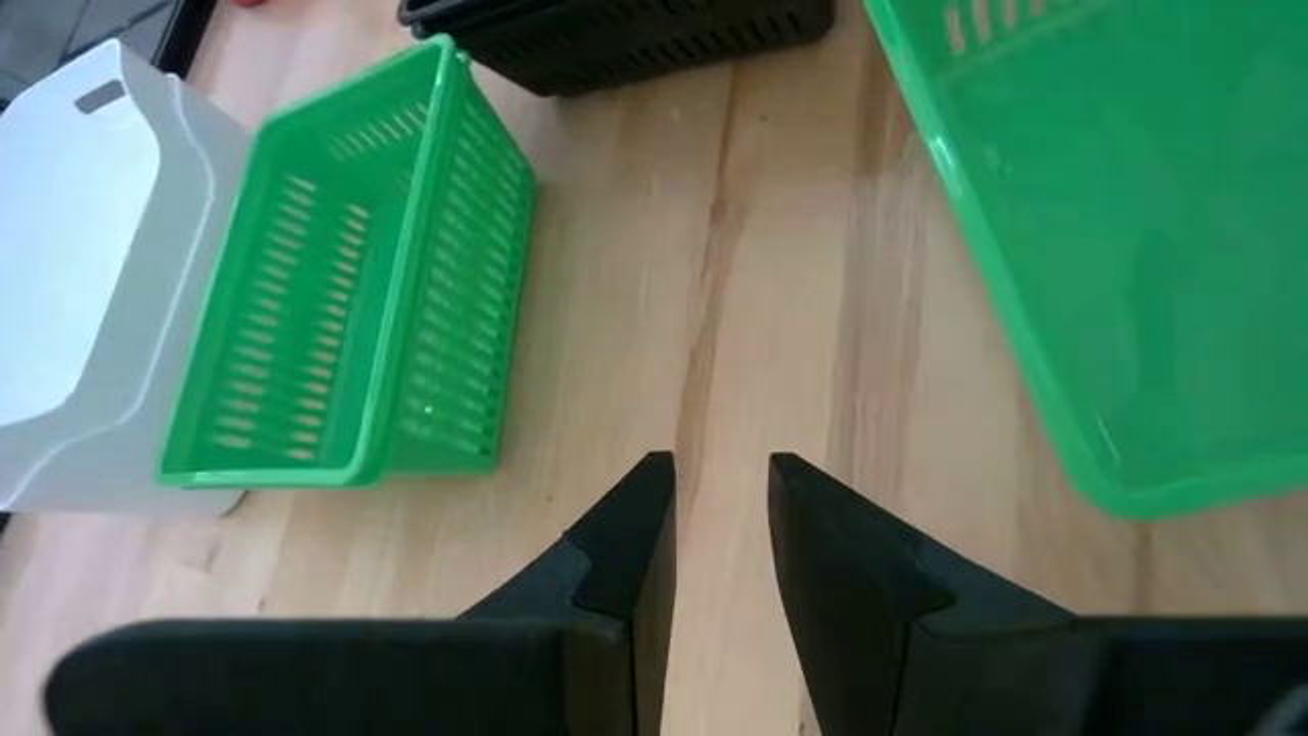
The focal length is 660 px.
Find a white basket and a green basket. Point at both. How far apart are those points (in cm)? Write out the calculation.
White basket: at (119, 150), depth ≈ 29.5 cm
Green basket: at (348, 371), depth ≈ 29.1 cm
Offset across the image ≈ 14.6 cm
Depth offset = 29.5 - 29.1 = 0.4 cm
Distance = √(offset across the image² + depth offset²) = √(14.6² + 0.4²) = 14.6 cm
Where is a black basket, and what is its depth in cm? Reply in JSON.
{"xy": [575, 48], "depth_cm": 24.1}
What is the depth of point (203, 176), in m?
0.297
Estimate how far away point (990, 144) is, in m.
0.190
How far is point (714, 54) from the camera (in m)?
0.239
